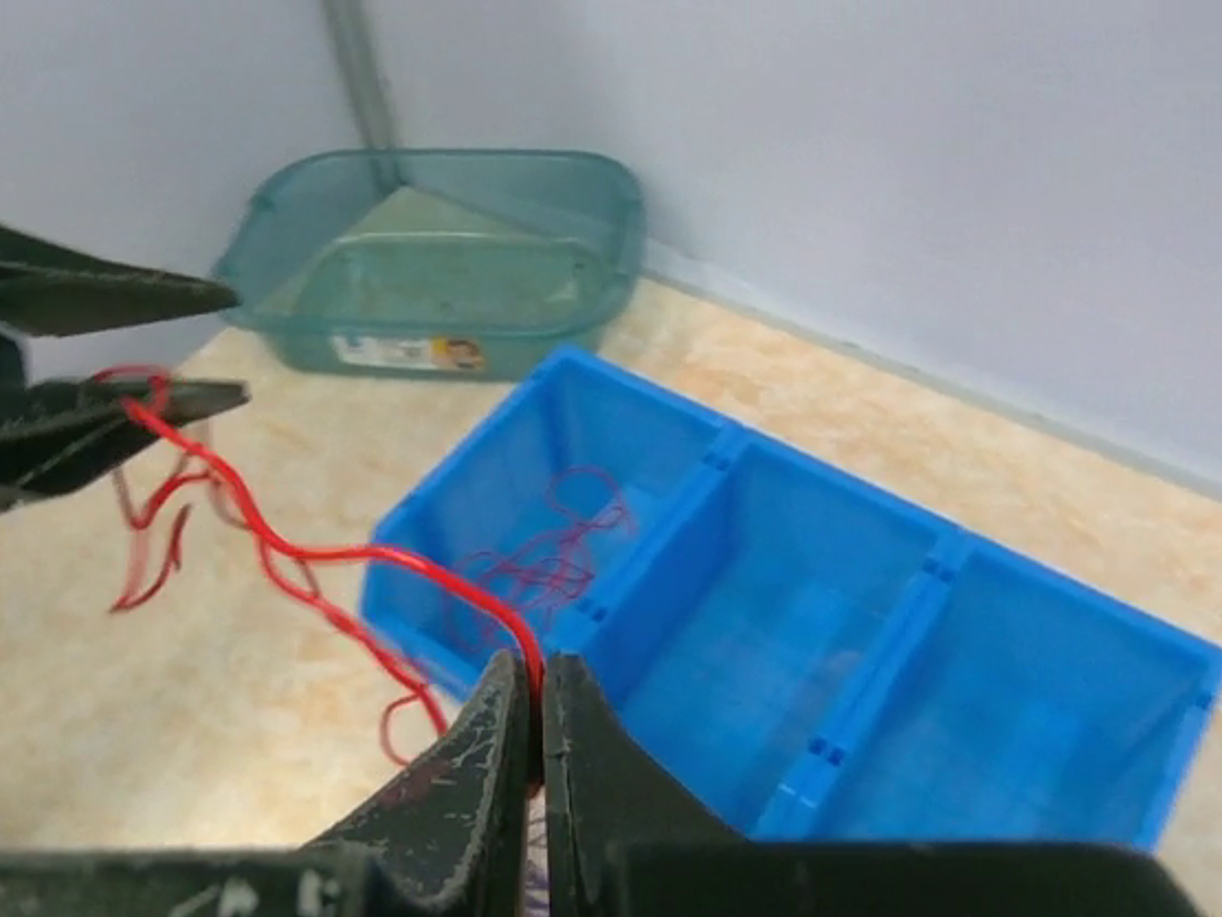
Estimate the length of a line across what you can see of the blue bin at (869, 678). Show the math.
Actual size ~ 45.3 cm
Opposite edges: (425, 481), (1161, 822)
Apparent size = sqrt((1161 - 425)**2 + (822 - 481)**2) = 811 px
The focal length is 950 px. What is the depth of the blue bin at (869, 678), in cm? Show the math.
Depth = focal length * actual size / apparent size = 950 * 45.3 / 811 = 53.1 cm
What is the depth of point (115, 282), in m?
0.300
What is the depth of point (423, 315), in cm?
89.2
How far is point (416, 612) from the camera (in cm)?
66.2
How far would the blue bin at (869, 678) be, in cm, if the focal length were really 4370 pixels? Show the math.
Depth = focal length * actual size / apparent size = 4370 * 45.3 / 811 = 244.1 cm
